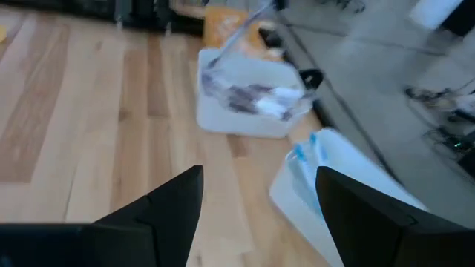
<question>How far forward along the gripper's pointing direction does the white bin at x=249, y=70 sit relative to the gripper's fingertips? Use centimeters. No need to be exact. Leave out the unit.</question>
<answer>40</answer>
